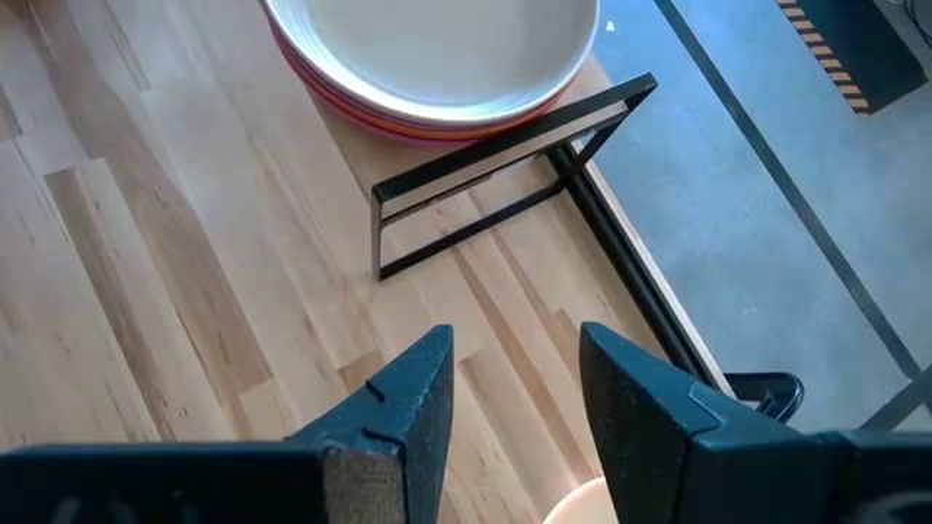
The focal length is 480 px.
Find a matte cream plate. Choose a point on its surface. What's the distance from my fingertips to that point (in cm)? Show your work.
Where the fingertips would meet: pixel (521, 343), depth ≈ 10.9 cm
Matte cream plate: pixel (447, 63), depth ≈ 27.9 cm
Ahead = object depth - fingertip depth = 27.9 - 10.9 = 17.0 cm
Right of the fingertips ≈ -2.7 cm
Down from the fingertips ≈ -13.7 cm
Straight-line distance = sqrt(ahead^2 + right^2 + down^2) = sqrt(17.0^2 + (-2.7)^2 + (-13.7)^2) = 22.0 cm
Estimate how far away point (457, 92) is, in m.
0.27
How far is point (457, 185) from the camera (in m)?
0.29
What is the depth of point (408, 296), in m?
0.42
